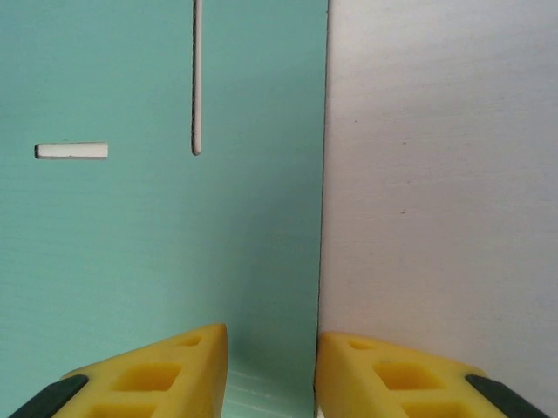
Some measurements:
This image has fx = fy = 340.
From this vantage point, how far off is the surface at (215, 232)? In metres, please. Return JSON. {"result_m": 0.091}
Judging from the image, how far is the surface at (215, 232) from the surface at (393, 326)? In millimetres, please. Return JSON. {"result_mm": 50}
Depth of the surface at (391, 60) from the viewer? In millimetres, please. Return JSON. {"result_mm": 73}
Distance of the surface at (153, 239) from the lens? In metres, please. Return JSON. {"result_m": 0.099}
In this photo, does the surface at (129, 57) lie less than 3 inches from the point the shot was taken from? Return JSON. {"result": false}
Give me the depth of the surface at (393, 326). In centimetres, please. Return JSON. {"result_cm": 7.9}
